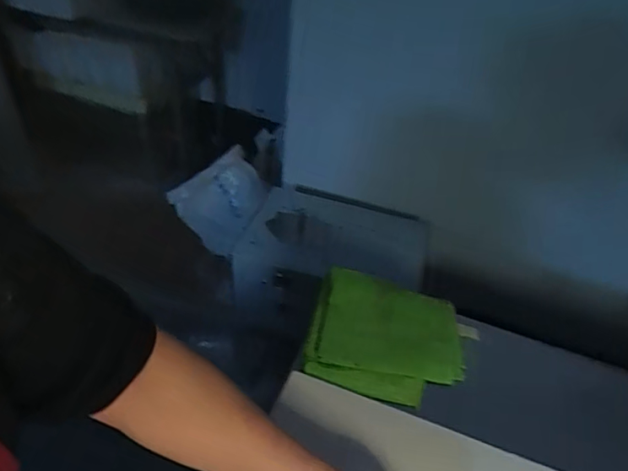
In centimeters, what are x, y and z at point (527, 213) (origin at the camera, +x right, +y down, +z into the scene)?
(55.6, -5.6, 127.0)

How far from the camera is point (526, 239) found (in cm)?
134.0

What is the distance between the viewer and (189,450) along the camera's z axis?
0.380 meters

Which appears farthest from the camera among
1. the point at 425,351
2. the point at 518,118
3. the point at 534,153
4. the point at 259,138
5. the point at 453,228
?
the point at 259,138

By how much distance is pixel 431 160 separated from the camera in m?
1.110

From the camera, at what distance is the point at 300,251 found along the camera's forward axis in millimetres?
1198

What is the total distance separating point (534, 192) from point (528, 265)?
0.297 m

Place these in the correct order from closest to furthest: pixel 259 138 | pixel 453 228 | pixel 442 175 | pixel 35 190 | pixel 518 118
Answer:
pixel 518 118, pixel 442 175, pixel 453 228, pixel 35 190, pixel 259 138

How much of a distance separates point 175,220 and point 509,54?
165.9cm

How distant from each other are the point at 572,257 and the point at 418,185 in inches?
19.90

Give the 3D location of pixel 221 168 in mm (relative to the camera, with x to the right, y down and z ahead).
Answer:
(-334, -242, 1764)

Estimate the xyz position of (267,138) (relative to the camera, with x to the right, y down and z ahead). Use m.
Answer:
(-0.201, -0.423, 2.140)

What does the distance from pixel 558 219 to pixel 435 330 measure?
738mm

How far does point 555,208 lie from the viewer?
1227 mm

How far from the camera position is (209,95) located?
2257mm

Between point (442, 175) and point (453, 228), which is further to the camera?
point (453, 228)

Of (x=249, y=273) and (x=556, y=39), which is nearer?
(x=556, y=39)

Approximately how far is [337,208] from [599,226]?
67.2 centimetres

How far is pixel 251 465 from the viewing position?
0.389m

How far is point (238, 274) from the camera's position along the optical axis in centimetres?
129.3

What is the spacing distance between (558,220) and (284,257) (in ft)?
2.363

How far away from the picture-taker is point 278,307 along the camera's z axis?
4.248 feet

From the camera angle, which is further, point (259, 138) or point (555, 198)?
point (259, 138)
